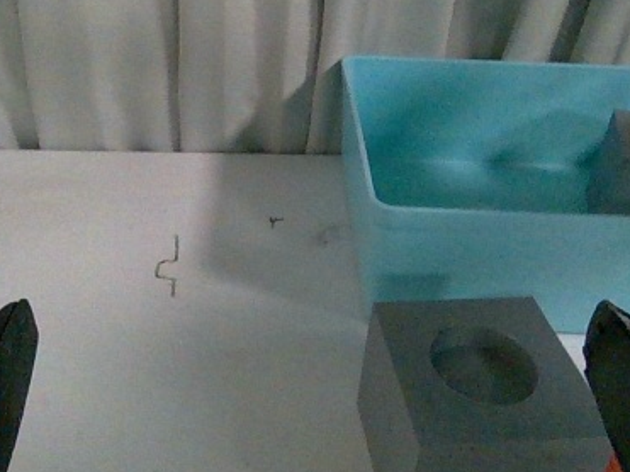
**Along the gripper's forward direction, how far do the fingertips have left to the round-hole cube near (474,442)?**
4.5 inches.

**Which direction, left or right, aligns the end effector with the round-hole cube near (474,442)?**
Right.

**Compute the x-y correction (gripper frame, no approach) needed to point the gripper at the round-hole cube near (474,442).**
3.7 inches to the right and 7.0 inches down.

